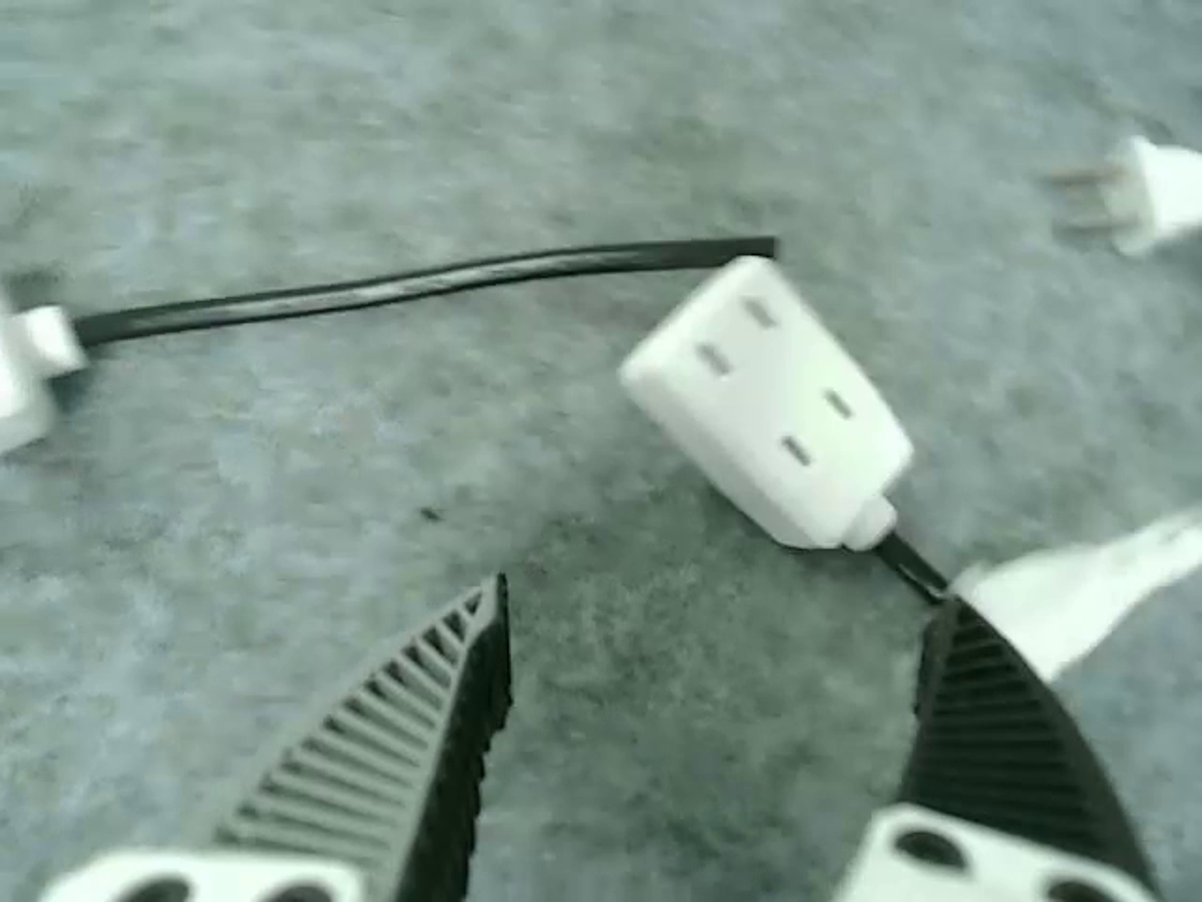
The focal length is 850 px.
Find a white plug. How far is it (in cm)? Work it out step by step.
Position in the image: (748, 384)
Edges: (679, 306), (891, 527)
Span in pixels = √((891 − 679)² + (527 − 306)²) = 306 px
Real span ≈ 5.4 cm
Depth = focal length × real span ÷ span in pixels = 850 × 5.4 ÷ 306 = 15.0 cm
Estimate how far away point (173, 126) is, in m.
0.166
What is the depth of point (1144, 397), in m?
0.185
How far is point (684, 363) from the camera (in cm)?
14.1
